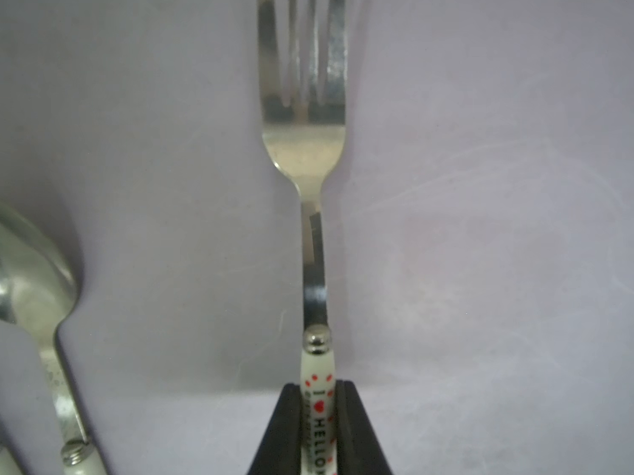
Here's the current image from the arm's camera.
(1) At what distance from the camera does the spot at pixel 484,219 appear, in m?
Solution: Around 0.09 meters.
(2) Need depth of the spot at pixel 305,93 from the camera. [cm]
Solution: Around 8 centimeters.
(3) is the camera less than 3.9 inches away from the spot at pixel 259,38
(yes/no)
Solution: Yes.
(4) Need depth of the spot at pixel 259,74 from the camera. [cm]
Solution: Around 8 centimeters.
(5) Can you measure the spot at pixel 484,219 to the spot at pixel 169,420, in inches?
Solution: Around 5 inches.
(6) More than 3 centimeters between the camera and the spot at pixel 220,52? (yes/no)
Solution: Yes.
